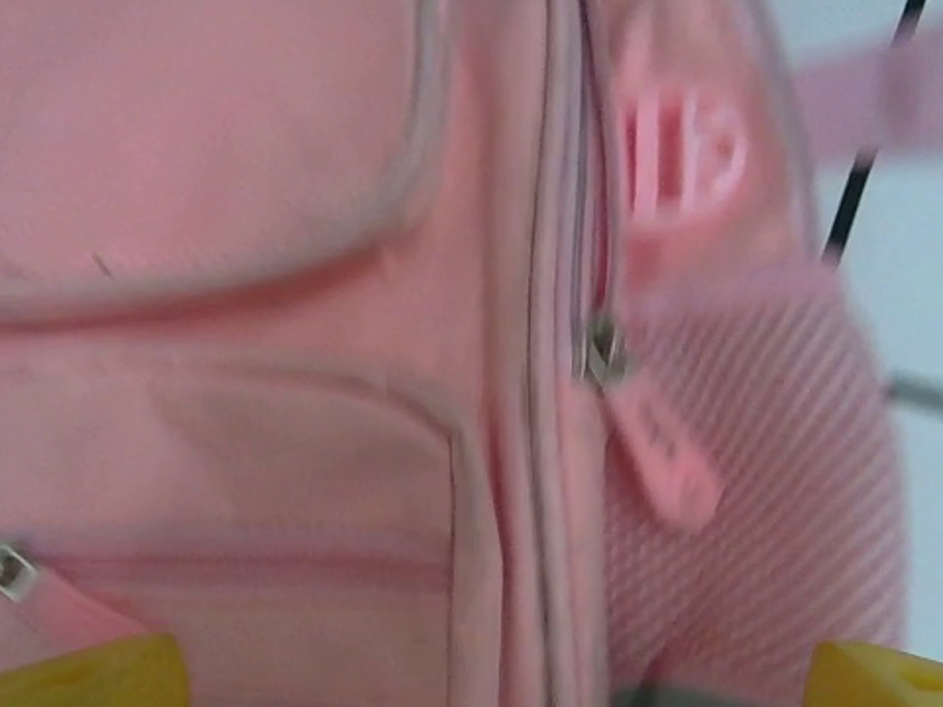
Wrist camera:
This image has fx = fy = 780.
If the grey strip near [916, 393] and the small metal zip puller near [676, 476] traded places in a tray, with the grey strip near [916, 393] moving to where the small metal zip puller near [676, 476] is, which way in the image would the grey strip near [916, 393] move, left or right?
Left
Which side of the small metal zip puller near [676, 476] would I tap, left or right as seen in the image, to move it closer to the grey strip near [916, 393]?
Left
From the camera's view, if the gripper moved a little leftward, would the space between it and the pink plastic buckle near [686, 136] get larger or smaller?
Larger
